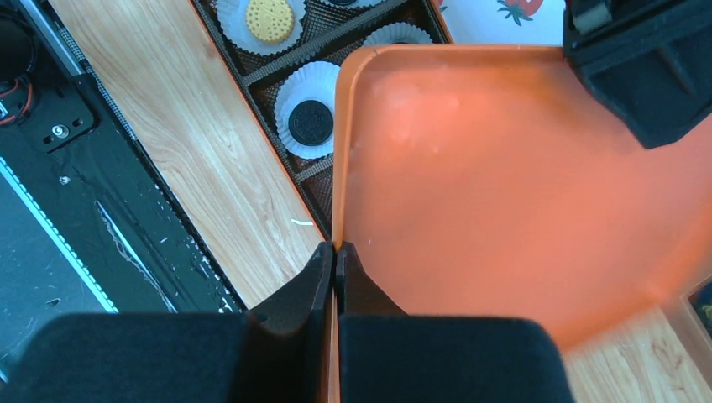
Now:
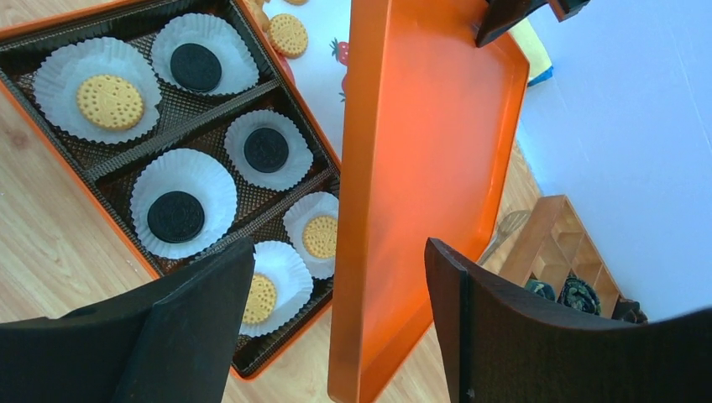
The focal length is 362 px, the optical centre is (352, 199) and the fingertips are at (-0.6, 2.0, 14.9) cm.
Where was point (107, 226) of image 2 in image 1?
[254, 123]
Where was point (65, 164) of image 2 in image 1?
[229, 71]
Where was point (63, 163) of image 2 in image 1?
[228, 70]
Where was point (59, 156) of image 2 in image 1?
[226, 64]
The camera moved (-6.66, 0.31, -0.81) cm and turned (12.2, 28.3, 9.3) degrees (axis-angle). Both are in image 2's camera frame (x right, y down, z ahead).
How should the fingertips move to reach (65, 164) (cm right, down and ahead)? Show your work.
Match in image 1: (229, 71)
Lens distortion: small
With the camera's turn undone = (229, 71) rotated by (-12.2, -28.3, -9.3) degrees = (-42, 168)
Parallax in x = -42 - 65 = -107 px
Pixels from centre = -42 - 352 = -394 px
Depth = (focal length * move right - pixels from centre * move ahead) / parallax = (362 * (-6.66) - (-394) * (-0.81)) / (-107) = (-2410.92 - 319.14) / (-107) = -2730.06 / (-107) = 25.5 cm
Right of the camera ~ -20.5 cm
Down from the camera ~ -2.5 cm
Offset = (right, down, depth) - fingertips = (-20.5, -2.5, 25.5) - (-0.6, 2.0, 14.9) = (-19.9, -4.5, 10.6) cm
If I closed now, would that point be between the fingertips? no
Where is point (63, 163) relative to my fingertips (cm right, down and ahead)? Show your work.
Match in image 1: (228, 70)
Lens distortion: small
With the camera's turn undone = (228, 70) rotated by (-12.2, -28.3, -9.3) degrees = (-44, 166)
Parallax in x = -44 - 63 = -107 px
Pixels from centre = -44 - 352 = -396 px
Depth = (focal length * move right - pixels from centre * move ahead) / parallax = (362 * (-6.66) - (-396) * (-0.81)) / (-107) = (-2410.92 - 320.76) / (-107) = -2731.68 / (-107) = 25.5 cm
Right of the camera ~ -20.7 cm
Down from the camera ~ -2.6 cm
Offset = (right, down, depth) - fingertips = (-20.7, -2.6, 25.5) - (-0.6, 2.0, 14.9) = (-20.1, -4.6, 10.6) cm
If I closed now, would that point be between the fingertips? no
